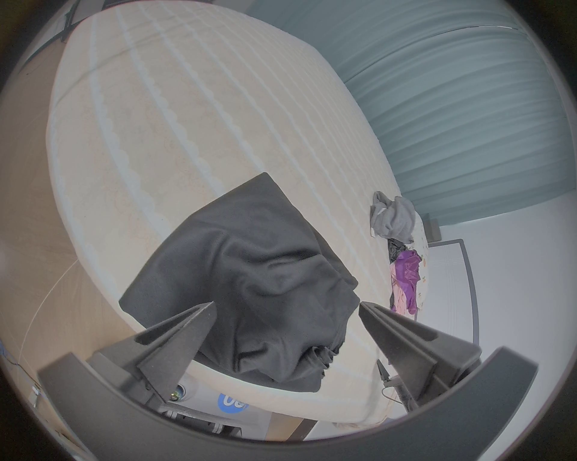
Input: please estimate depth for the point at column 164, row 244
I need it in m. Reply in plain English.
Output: The distance between the lens and the point at column 164, row 244 is 0.122 meters.
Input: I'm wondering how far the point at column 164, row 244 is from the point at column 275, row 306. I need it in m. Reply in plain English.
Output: The straight-line distance between the point at column 275, row 306 and the point at column 164, row 244 is 0.133 meters.
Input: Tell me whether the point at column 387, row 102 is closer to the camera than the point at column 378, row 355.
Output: nope
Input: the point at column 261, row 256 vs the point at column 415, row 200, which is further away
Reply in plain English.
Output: Comparing how far the point at column 261, row 256 and the point at column 415, row 200 are from the camera, the farther is the point at column 415, row 200.
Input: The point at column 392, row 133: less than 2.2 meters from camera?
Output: yep
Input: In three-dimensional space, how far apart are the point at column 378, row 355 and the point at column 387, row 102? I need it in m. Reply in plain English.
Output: A string stretched from the point at column 378, row 355 to the point at column 387, row 102 would measure 1.687 meters.
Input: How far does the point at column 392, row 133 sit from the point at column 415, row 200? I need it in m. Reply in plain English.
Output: The real-world distance between the point at column 415, row 200 and the point at column 392, row 133 is approximately 0.723 meters.
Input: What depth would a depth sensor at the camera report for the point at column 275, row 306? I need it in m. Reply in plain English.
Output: The z-distance from the camera to the point at column 275, row 306 is 0.167 meters.
